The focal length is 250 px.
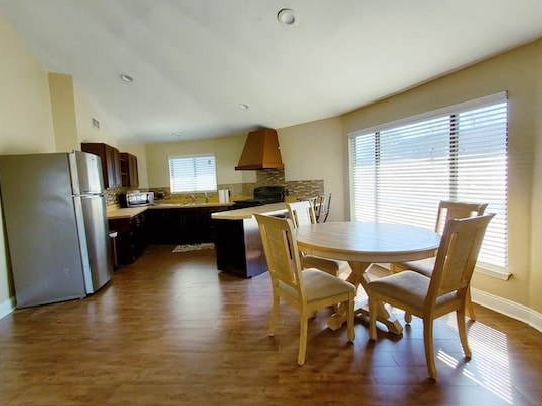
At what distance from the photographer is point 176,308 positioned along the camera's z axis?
100 inches

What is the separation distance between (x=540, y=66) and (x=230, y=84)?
3121 mm

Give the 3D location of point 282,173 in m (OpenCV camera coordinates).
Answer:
(0.23, -0.61, 4.99)

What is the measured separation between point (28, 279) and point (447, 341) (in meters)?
3.92

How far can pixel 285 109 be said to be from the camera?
156 inches

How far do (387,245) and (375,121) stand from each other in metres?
2.27

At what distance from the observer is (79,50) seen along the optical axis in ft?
10.0

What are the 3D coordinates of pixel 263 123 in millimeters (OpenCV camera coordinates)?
(-125, -1524, 4676)

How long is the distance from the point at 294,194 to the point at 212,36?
9.57ft

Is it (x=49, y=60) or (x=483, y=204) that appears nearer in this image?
(x=483, y=204)

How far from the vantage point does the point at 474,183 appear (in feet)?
7.74

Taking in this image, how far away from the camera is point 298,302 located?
5.68 ft

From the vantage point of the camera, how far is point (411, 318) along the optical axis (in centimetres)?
214

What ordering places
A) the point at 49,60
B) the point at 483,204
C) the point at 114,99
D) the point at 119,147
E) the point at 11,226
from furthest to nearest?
the point at 119,147
the point at 114,99
the point at 49,60
the point at 11,226
the point at 483,204

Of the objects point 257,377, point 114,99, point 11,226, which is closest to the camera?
point 257,377

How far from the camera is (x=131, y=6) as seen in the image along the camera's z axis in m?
2.34

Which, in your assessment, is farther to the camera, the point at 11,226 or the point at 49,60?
the point at 49,60

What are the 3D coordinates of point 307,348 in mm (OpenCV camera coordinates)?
(266, 1046, 1844)

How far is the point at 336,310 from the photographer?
7.42 feet

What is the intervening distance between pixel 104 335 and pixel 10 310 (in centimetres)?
135

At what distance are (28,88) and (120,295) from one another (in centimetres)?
272

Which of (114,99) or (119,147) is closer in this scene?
(114,99)

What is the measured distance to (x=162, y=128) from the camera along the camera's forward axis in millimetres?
4901
